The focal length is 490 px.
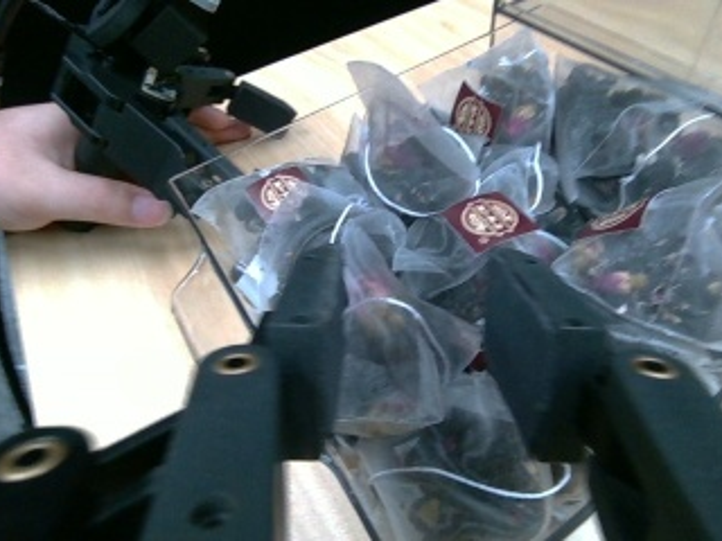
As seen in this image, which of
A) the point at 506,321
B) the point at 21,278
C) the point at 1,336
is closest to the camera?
the point at 506,321

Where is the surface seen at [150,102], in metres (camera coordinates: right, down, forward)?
(-0.098, -0.079, 0.231)

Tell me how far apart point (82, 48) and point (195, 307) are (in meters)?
0.129

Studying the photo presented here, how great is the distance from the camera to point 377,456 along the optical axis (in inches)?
4.50

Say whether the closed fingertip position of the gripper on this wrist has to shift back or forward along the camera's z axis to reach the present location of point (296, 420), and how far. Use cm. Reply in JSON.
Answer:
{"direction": "back", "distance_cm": 3.5}

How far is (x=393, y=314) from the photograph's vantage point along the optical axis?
11.5cm

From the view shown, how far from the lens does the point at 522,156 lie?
0.502 feet

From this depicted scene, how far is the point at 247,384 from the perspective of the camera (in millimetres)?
67

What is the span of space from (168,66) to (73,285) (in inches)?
5.09

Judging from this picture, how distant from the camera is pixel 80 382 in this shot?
0.756 feet

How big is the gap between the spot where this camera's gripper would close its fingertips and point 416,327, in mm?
6

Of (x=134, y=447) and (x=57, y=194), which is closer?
(x=134, y=447)

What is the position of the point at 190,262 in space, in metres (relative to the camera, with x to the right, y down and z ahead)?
(-0.093, -0.004, 0.271)

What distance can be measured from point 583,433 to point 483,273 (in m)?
0.060

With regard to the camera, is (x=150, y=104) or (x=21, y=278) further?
(x=21, y=278)

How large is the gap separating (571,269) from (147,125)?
19.1 centimetres

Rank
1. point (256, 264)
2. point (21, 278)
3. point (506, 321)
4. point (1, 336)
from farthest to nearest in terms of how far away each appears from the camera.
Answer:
1. point (1, 336)
2. point (21, 278)
3. point (256, 264)
4. point (506, 321)

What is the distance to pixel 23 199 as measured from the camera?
0.808 ft

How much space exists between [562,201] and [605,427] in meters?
0.106

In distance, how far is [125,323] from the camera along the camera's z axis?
0.249 m

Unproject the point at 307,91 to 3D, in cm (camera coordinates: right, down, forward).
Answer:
(-4.0, -13.5, 37.0)

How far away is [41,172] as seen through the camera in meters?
0.247

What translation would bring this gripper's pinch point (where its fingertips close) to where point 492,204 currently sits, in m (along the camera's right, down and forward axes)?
(0.025, -0.028, 0.027)

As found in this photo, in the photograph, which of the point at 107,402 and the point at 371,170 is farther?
the point at 107,402

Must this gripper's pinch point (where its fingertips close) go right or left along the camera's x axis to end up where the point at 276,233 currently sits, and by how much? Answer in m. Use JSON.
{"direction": "left", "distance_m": 0.038}

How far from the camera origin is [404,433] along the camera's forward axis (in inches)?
4.48

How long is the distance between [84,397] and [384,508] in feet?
0.578
